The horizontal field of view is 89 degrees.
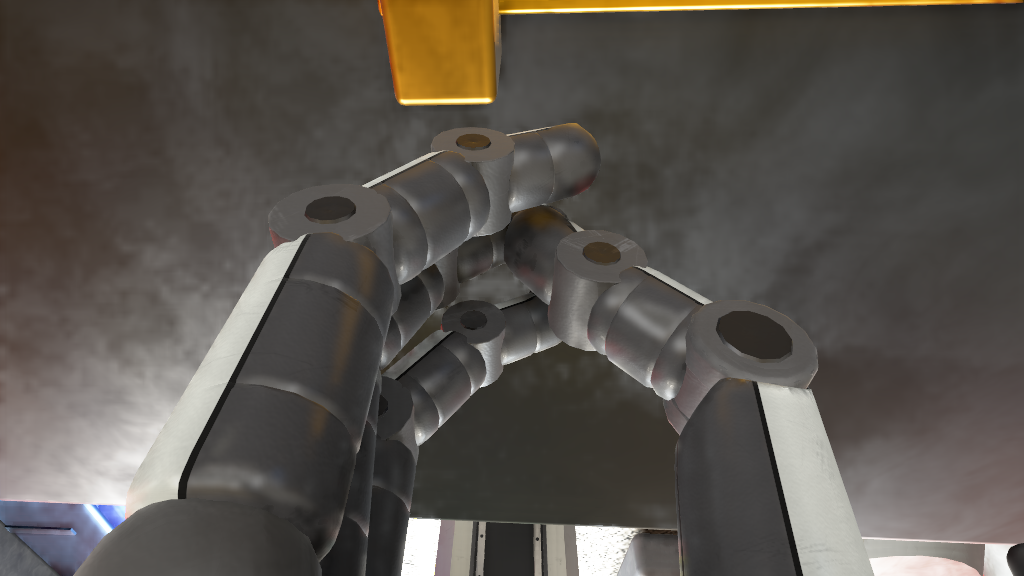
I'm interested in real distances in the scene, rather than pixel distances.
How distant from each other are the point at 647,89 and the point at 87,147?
0.228 meters

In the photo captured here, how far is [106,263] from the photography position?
0.254 meters

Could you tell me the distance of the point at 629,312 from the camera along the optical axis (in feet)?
0.329

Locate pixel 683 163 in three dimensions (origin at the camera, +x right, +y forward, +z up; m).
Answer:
(0.071, 0.217, 0.052)

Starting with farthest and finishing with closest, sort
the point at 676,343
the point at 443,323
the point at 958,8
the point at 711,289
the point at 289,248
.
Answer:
the point at 711,289
the point at 958,8
the point at 443,323
the point at 676,343
the point at 289,248

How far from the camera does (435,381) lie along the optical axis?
0.376 ft

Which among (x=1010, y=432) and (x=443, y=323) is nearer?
(x=443, y=323)

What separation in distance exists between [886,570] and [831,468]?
3.450 ft

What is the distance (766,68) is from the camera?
0.635ft

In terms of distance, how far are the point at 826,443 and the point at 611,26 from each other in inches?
6.25

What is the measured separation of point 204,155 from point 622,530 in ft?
7.326

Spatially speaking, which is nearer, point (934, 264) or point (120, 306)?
point (934, 264)

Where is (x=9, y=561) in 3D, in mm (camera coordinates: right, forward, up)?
(-1425, 1485, -776)

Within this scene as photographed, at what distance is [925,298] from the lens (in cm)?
26.0

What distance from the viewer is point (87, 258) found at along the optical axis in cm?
25.2

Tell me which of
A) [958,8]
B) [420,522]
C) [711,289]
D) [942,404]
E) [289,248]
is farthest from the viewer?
[420,522]

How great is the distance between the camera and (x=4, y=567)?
1.471 metres

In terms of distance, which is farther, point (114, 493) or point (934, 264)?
point (114, 493)

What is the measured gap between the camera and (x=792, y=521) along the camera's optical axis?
64 mm

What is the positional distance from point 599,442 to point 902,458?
0.200 m

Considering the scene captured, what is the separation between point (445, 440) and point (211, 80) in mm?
237

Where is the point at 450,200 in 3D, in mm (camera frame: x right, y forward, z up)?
(-10, 89, 15)

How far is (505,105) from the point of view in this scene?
0.668ft
